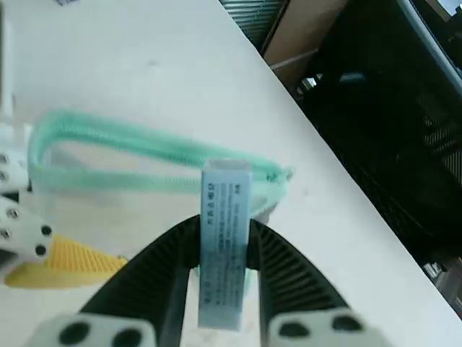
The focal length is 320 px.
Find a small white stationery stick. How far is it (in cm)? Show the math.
Position in the image: (225, 196)
Opposite edges: (200, 242), (247, 246)
Span in pixels = sqrt((247 - 200)**2 + (246 - 242)**2) = 47 px
Actual span ~ 1.7 cm
Distance from the camera = focal length * actual span / span in pixels = 320 * 1.7 / 47 = 11.6 cm
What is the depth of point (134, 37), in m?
0.469
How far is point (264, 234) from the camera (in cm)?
12.2
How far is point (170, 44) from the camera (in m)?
0.496
